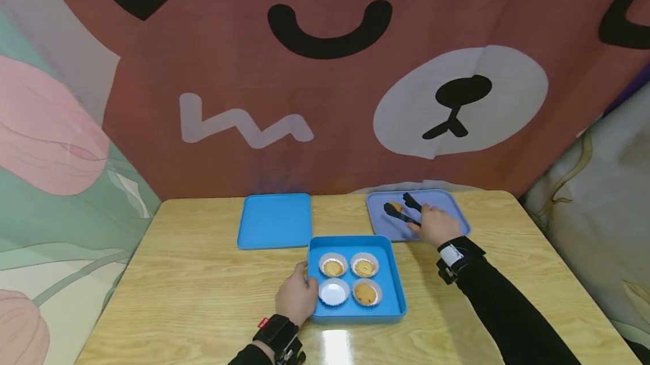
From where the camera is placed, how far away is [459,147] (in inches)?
25.66

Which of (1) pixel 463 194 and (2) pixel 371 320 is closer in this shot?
(2) pixel 371 320

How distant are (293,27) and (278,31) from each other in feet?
0.078

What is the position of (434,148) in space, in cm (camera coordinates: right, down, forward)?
(25.7, -9.0, 64.7)

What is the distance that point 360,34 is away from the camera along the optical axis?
421 mm

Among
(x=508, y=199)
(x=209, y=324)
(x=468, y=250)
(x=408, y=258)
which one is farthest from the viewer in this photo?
(x=508, y=199)

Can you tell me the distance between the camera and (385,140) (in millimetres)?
608

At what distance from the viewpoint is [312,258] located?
2.007 feet

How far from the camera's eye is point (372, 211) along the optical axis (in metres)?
0.728

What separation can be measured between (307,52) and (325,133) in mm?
193

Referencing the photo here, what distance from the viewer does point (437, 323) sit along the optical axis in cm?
53.0

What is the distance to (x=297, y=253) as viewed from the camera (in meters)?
0.641

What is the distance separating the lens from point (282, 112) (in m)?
0.534

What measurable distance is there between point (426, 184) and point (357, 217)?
21.8 centimetres

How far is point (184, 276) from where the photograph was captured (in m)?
0.596

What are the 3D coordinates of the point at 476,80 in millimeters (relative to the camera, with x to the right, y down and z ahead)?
(283, -212, 515)

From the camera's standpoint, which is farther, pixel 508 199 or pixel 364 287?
pixel 508 199

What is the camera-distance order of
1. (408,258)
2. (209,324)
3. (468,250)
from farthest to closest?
(408,258) > (209,324) > (468,250)

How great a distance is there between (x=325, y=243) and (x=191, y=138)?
400 mm

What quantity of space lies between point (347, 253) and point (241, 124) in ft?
1.292

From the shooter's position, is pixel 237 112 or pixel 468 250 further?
pixel 237 112

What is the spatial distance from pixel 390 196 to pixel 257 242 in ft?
1.241

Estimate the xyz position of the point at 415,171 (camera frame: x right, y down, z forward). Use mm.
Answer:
(233, -32, 707)
